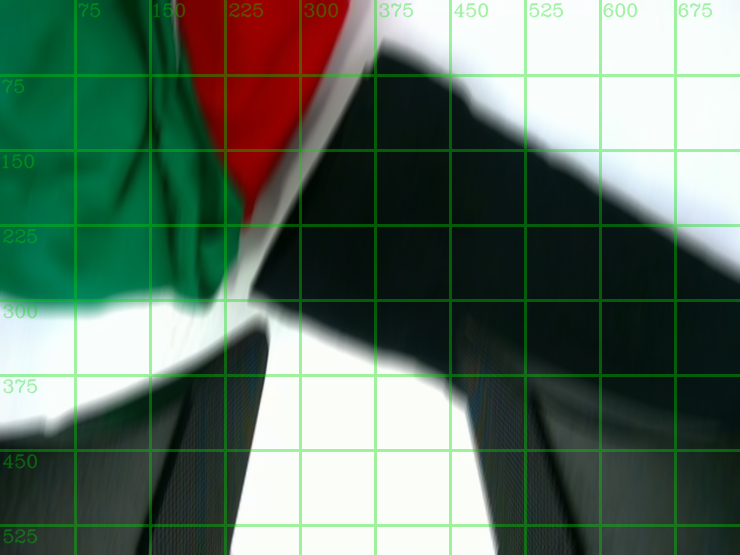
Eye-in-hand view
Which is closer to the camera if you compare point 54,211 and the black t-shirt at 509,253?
point 54,211

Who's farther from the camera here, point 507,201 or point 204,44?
point 507,201

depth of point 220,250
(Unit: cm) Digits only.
21.1

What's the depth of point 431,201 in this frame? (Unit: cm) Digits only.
21.7

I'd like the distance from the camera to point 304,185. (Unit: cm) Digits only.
23.1

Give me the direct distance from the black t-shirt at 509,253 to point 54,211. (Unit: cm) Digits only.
20.5

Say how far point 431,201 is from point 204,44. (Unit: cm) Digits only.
12.1

